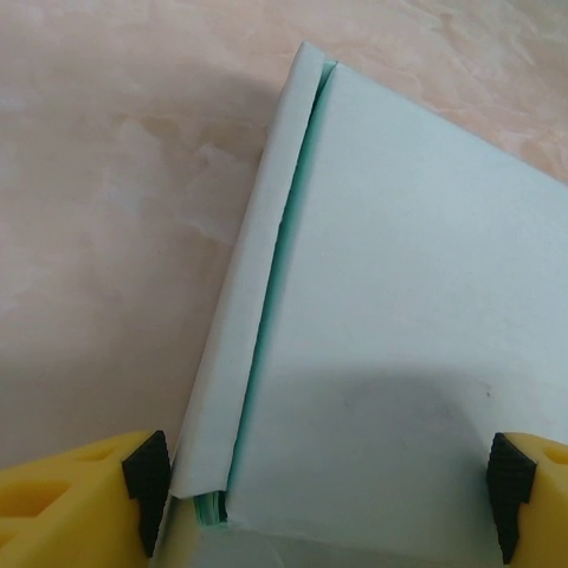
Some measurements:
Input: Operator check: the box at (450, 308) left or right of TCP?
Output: Right.
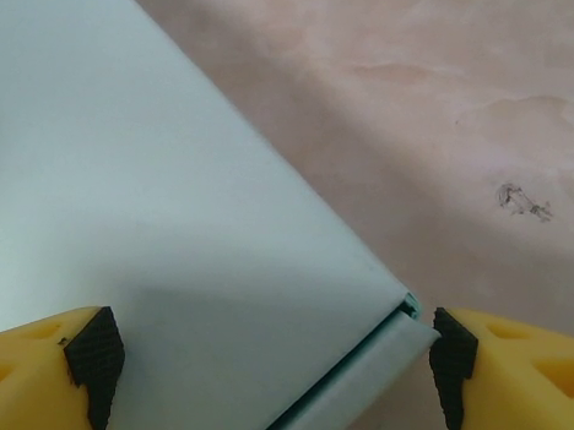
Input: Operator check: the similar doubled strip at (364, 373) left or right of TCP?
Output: Right.
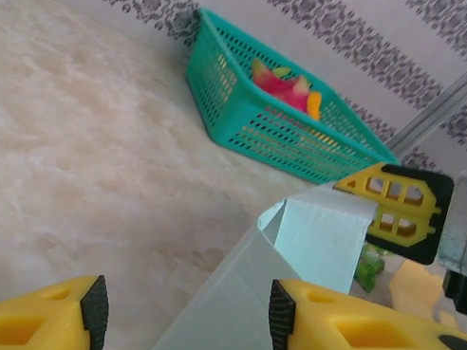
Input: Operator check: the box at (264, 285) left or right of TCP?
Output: Right.
